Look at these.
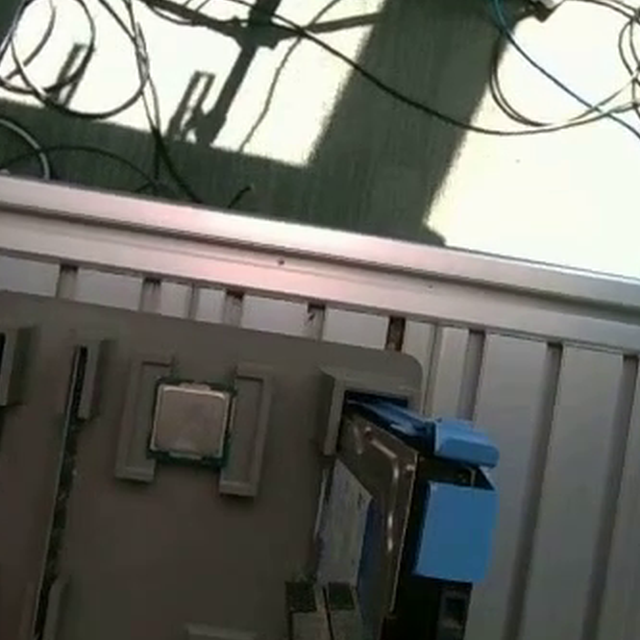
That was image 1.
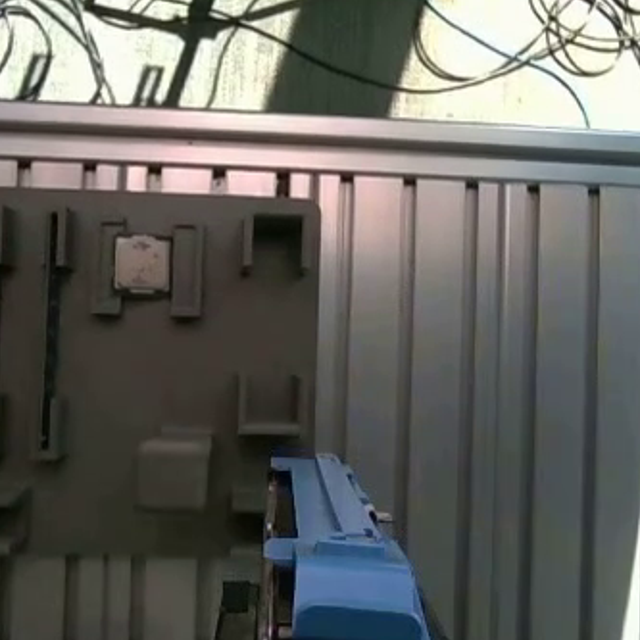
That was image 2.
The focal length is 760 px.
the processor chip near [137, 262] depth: 448 millimetres
